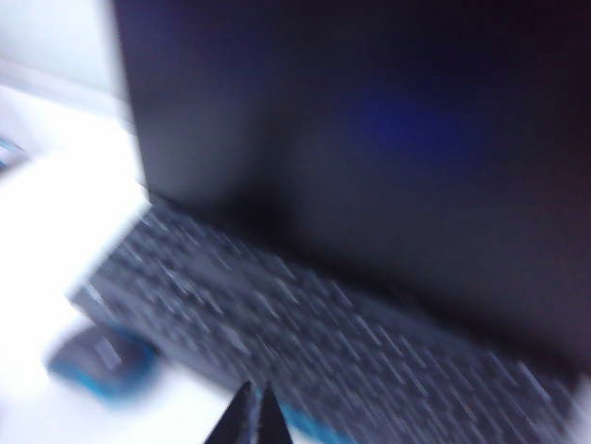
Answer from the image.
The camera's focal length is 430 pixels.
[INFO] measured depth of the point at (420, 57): 21cm.
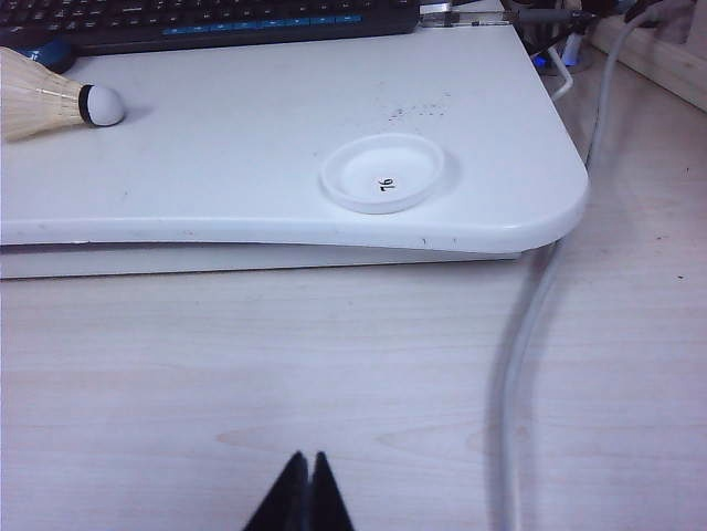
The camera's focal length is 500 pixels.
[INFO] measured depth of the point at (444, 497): 21cm.
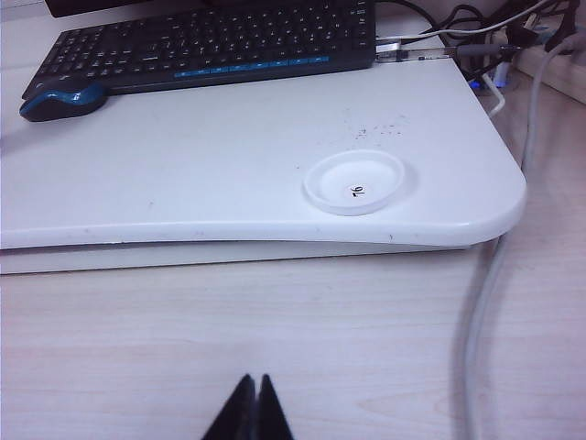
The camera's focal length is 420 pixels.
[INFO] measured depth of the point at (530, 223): 32cm.
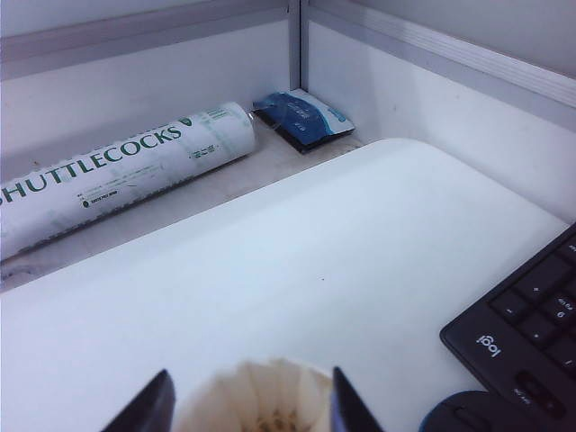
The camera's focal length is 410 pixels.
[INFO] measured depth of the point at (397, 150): 43cm.
